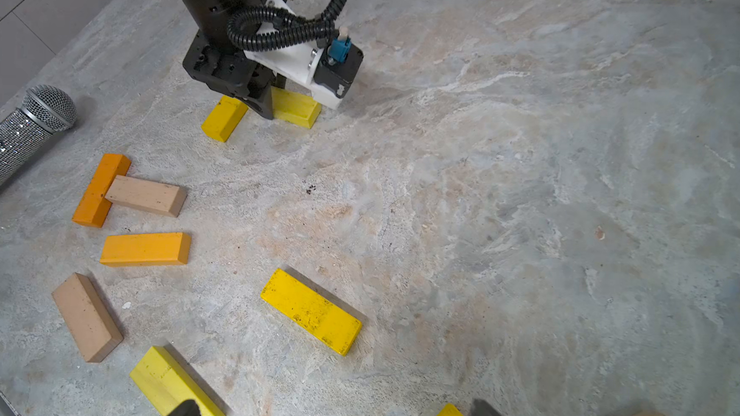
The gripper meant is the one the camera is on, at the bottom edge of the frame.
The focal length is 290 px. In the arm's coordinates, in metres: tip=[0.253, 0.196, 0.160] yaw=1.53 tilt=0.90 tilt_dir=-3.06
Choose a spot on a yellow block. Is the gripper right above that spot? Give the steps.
Yellow block: at (159, 376)
Going straight down, the gripper lands at: (358, 397)
Error right in the picture ≈ -0.174 m
Error up in the picture ≈ 0.013 m
Picture right, in the arm's axes = (cos(yaw), sin(yaw)) = (cos(1.53), sin(1.53)) = (0.041, 0.999)
Picture up, in the arm's axes = (-sin(yaw), cos(yaw)) = (-0.999, 0.041)
Move = error right × picture right + error up × picture up = -0.174 × (0.041, 0.999) + 0.013 × (-0.999, 0.041) = (-0.020, -0.173) m
Goal = tip + move = (0.253, 0.196) + (-0.020, -0.173) = (0.233, 0.023) m
Distance to move = √((-0.020)² + (-0.173)²) = 0.174 m
Lined up (within 0.02 m)? 0.174 ≥ 0.02, so no
